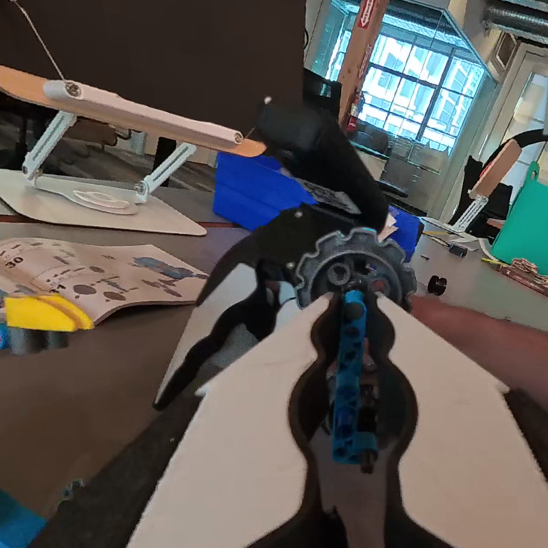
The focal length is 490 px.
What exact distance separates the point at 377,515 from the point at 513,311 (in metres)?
0.744

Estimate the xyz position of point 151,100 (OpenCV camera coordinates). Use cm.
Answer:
(-12.1, -17.6, 57.7)

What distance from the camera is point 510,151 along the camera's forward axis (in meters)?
1.620

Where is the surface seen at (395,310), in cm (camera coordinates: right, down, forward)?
(3.1, 1.0, 11.9)

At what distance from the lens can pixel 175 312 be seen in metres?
0.446

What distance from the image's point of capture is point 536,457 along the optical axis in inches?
2.77

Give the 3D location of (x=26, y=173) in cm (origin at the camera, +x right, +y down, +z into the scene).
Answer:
(-27.1, -10.5, 63.8)

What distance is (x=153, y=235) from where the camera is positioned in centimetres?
63.6

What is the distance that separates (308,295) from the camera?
15.5cm

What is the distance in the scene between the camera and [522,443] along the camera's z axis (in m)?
0.074

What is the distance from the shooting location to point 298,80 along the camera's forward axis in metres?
0.735

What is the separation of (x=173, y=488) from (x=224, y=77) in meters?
0.627

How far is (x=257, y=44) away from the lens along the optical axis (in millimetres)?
678

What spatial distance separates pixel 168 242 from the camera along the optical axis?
24.63 inches
